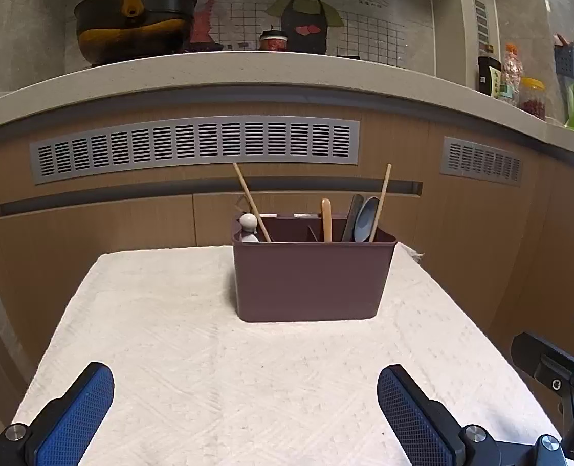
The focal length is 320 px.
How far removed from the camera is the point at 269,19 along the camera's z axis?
901mm

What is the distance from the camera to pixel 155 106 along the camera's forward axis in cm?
45.3

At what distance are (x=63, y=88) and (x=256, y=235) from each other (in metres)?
0.402

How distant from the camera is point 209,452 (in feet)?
0.659

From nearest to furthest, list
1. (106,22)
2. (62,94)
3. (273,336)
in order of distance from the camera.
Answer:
(273,336), (62,94), (106,22)

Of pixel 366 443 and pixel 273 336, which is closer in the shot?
pixel 366 443

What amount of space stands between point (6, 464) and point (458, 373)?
381mm

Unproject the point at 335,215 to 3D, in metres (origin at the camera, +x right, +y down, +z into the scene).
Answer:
(0.064, -0.024, 0.417)

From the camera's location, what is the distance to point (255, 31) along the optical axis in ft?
2.991

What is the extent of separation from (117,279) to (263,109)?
0.357 metres

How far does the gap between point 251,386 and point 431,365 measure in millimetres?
201

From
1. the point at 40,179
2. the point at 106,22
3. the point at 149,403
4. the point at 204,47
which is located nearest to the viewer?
the point at 149,403

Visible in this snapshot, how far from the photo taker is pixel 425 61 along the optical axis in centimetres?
104.3

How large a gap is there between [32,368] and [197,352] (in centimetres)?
67.7

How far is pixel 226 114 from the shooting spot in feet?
1.587

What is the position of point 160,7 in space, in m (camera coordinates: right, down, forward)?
(-0.250, -0.510, 0.521)

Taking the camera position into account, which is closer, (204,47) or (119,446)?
(119,446)

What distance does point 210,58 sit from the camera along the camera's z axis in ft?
1.384

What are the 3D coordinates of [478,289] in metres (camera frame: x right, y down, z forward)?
(0.535, 0.137, 0.748)

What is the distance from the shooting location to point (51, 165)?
44.1cm

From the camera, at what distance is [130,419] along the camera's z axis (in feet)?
0.712

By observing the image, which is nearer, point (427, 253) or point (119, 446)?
point (119, 446)

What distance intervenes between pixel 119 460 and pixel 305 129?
52.0cm
